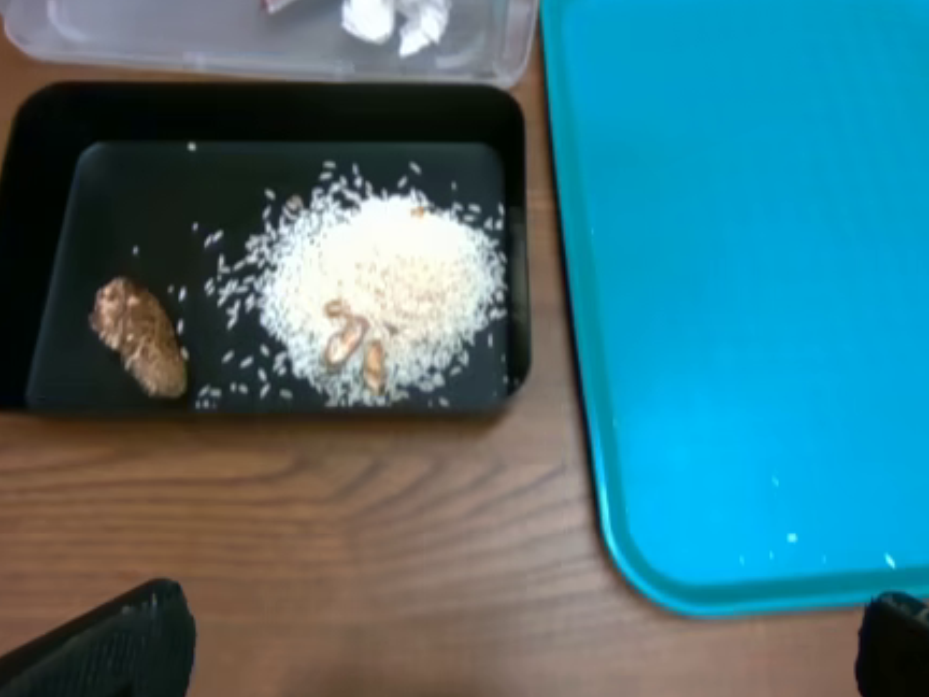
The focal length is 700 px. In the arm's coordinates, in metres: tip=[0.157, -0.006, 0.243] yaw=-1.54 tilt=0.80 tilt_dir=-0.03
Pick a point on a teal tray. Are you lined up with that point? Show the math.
Teal tray: at (878, 431)
Where the gripper would land if lowered vertically: (494, 618)
Offset right in the image ≈ 0.204 m
Offset up in the image ≈ 0.096 m
Image right, in the arm's axes = (cos(yaw), sin(yaw)) = (cos(-1.54), sin(-1.54)) = (0.031, -1.000)
Image up, in the arm's axes = (-sin(yaw), cos(yaw)) = (1.000, 0.031)
Move = offset right * image right + offset up * image up = 0.204 * (0.031, -1.000) + 0.096 * (1.000, 0.031) = (0.102, -0.201) m
Target = tip + move = (0.157, -0.006) + (0.102, -0.201) = (0.259, -0.207) m
Distance to move = sqrt(0.102^2 + (-0.201)^2) = 0.225 m
Lined up (within 0.02 m)? 0.225 >= 0.02, so no
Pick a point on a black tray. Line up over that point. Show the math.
Black tray: at (136, 158)
Where the gripper would land if lowered vertically: (494, 618)
Offset right in the image ≈ -0.212 m
Offset up in the image ≈ 0.249 m
Image right, in the arm's axes = (cos(yaw), sin(yaw)) = (cos(-1.54), sin(-1.54)) = (0.031, -1.000)
Image up, in the arm's axes = (-sin(yaw), cos(yaw)) = (1.000, 0.031)
Move = offset right * image right + offset up * image up = -0.212 * (0.031, -1.000) + 0.249 * (1.000, 0.031) = (0.242, 0.220) m
Target = tip + move = (0.157, -0.006) + (0.242, 0.220) = (0.399, 0.214) m
Distance to move = sqrt(0.242^2 + 0.220^2) = 0.327 m
Lined up to begin with (within 0.02 m)? 0.327 >= 0.02, so no
